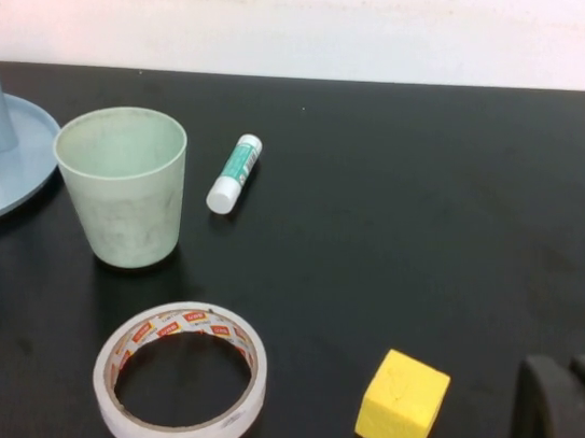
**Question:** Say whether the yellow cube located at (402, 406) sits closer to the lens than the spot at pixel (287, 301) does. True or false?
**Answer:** true

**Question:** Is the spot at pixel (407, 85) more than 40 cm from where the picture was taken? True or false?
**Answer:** true

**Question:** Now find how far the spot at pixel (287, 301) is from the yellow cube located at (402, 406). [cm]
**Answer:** 12.1 cm

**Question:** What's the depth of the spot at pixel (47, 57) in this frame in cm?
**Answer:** 67.5 cm

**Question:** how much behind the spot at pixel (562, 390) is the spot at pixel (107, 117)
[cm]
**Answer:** 33.7 cm

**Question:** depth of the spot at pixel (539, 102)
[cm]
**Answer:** 66.5 cm

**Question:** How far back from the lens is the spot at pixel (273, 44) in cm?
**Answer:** 66.7 cm

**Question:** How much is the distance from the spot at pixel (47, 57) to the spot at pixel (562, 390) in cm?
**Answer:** 67.4 cm

